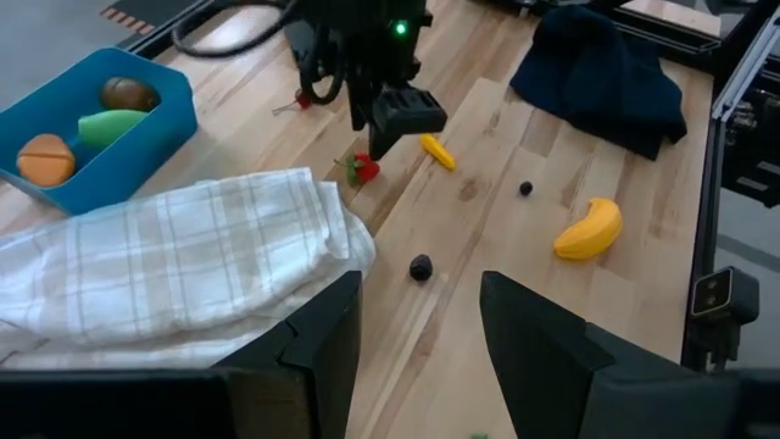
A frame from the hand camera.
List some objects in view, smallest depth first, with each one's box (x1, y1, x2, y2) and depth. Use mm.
- white plaid cloth: [0, 168, 375, 369]; 361 mm
- blue plastic bin: [0, 48, 197, 215]; 386 mm
- orange toy bread: [17, 134, 74, 187]; 399 mm
- yellow toy banana: [553, 198, 623, 260]; 406 mm
- green toy vegetable: [78, 110, 147, 149]; 416 mm
- brown toy kiwi: [101, 77, 161, 112]; 444 mm
- dark blue cloth: [511, 6, 686, 160]; 542 mm

